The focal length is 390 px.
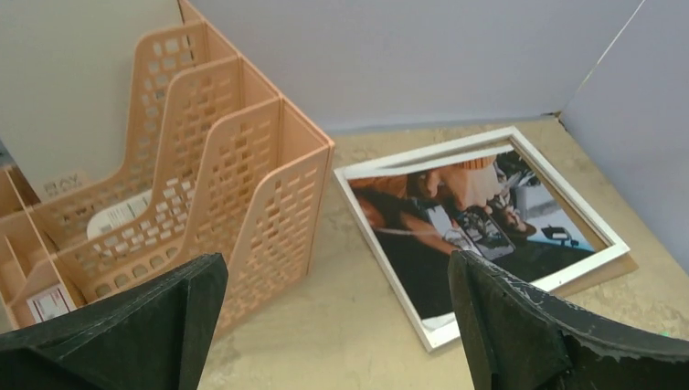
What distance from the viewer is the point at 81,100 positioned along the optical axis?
478mm

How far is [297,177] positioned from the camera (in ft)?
1.224

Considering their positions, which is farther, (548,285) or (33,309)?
(548,285)

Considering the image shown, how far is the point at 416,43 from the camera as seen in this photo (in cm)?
69.5

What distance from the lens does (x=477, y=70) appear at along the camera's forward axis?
30.88 inches

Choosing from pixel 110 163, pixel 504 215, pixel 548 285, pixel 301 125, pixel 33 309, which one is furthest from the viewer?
pixel 504 215

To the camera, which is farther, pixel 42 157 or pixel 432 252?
pixel 432 252

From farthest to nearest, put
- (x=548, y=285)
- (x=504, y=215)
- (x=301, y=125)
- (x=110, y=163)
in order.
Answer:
(x=504, y=215)
(x=548, y=285)
(x=110, y=163)
(x=301, y=125)

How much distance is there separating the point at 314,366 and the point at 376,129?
0.479 meters

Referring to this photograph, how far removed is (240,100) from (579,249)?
62.6 centimetres

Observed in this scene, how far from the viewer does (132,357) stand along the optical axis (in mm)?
90

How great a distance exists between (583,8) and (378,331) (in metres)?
0.714

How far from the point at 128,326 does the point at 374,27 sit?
649 mm

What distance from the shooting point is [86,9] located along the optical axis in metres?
0.436

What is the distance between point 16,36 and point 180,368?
472 millimetres

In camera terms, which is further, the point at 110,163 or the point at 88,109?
the point at 110,163

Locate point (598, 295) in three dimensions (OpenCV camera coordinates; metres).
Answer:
(0.425, 0.169, 0.638)

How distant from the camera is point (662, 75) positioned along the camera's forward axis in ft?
2.423

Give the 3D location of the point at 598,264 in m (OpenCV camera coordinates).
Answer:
(0.447, 0.122, 0.669)

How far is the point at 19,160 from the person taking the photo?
0.474 m

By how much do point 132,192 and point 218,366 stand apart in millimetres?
269

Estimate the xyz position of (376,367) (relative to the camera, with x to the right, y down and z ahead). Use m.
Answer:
(0.042, 0.228, 0.516)

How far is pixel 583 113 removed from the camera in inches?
36.20
